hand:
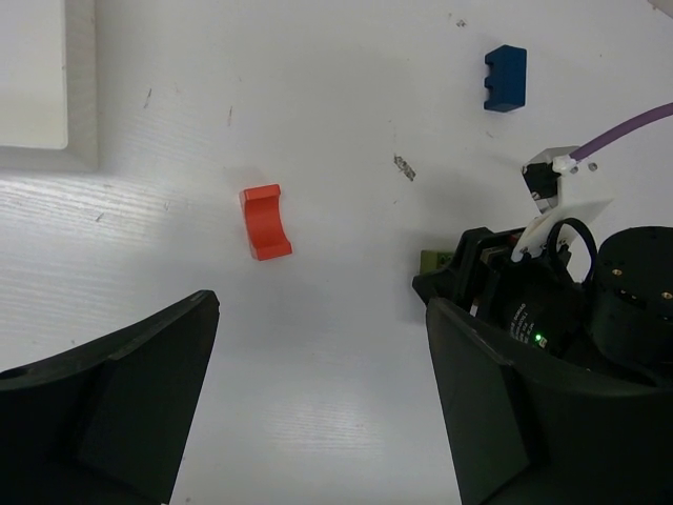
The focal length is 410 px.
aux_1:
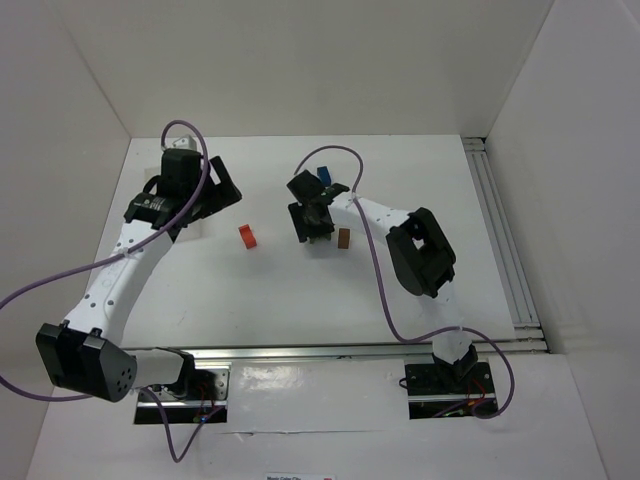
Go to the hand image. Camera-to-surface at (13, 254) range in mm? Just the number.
300
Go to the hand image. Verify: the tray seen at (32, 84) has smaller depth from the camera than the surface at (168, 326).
No.
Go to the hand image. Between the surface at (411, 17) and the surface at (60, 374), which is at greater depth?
surface at (411, 17)
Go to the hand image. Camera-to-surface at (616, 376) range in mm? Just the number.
232
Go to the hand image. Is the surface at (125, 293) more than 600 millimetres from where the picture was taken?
No.
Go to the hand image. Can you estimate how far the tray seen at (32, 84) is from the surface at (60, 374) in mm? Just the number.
315
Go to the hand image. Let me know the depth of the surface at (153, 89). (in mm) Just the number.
327
